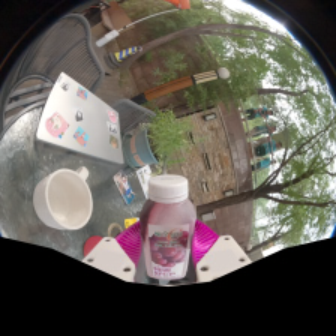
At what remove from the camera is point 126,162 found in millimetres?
491

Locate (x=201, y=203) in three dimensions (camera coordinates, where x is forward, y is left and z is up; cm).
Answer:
(394.1, -103.7, -113.4)

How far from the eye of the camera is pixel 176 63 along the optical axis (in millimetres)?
1776

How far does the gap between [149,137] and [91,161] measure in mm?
219

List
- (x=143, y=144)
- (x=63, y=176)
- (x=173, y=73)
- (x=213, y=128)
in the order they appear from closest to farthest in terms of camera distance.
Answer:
(x=63, y=176)
(x=143, y=144)
(x=173, y=73)
(x=213, y=128)

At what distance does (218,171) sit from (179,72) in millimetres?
2708

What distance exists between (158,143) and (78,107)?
0.298 metres

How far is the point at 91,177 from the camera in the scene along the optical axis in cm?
30.6

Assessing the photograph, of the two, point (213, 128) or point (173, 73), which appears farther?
point (213, 128)

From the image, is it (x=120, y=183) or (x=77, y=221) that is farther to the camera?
(x=120, y=183)

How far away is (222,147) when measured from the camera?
3.225 metres

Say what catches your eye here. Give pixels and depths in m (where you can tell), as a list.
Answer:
- small card (125, 186): 0.443 m
- potted plant (170, 135): 0.453 m
- white mug (63, 197)
- round glass table (30, 150)
- laptop (78, 117): 0.270 m
- pink bottle (167, 228)

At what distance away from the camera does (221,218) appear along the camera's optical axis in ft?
13.101

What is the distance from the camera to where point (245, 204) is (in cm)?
369.5

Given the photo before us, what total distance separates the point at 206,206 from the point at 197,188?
0.715m

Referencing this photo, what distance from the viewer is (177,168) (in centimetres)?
361.0

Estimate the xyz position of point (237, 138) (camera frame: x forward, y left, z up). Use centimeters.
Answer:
(308.1, -182.8, 75.7)

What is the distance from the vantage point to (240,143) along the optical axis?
3.108 meters
